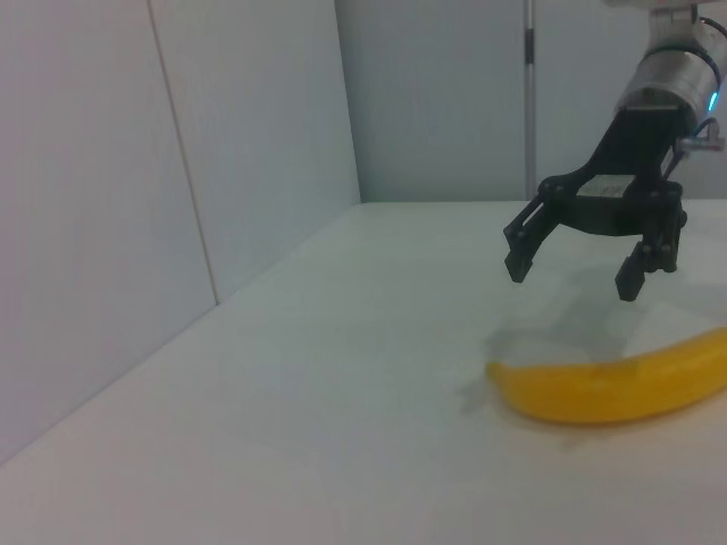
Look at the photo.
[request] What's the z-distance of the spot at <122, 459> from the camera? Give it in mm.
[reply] About 465 millimetres
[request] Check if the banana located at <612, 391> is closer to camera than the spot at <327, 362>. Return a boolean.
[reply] True
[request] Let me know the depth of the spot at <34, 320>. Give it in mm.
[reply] About 491 millimetres
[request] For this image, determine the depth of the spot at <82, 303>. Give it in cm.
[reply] About 52.9 centimetres
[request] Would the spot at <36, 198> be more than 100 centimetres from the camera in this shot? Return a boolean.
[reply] False
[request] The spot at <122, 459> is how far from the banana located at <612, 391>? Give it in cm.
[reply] About 31.7 centimetres
